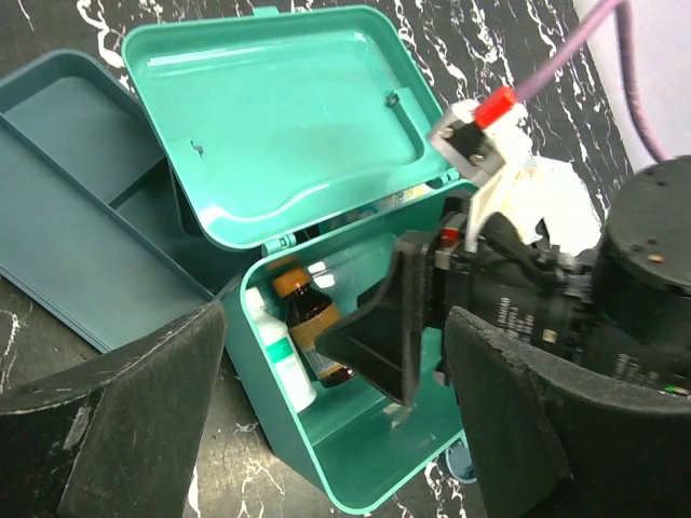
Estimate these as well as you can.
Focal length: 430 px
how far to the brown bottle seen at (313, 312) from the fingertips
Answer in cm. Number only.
18.9
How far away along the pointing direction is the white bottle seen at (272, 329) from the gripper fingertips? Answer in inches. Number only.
3.3
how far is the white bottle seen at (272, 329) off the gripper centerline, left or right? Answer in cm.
4.8 left
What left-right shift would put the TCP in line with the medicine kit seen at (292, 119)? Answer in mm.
33 left
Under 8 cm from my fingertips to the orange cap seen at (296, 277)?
no
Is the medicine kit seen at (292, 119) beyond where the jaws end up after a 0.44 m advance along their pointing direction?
no
